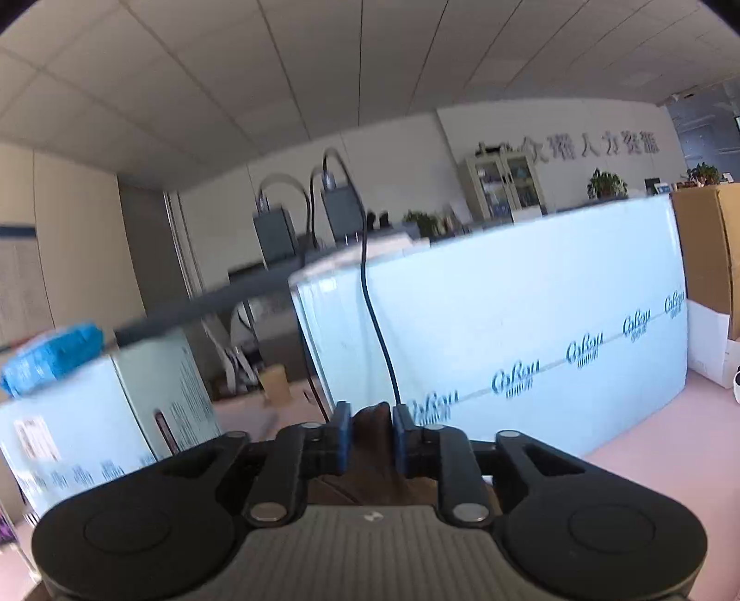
viewer distance to point (252, 101): 2.37 m.
lens-to-point (310, 123) distance: 3.17 m.
estimated depth of point (388, 209): 3.81 m.
point-to-point distance point (442, 205)–point (337, 439): 4.06 m.
range to point (442, 205): 3.79 m.
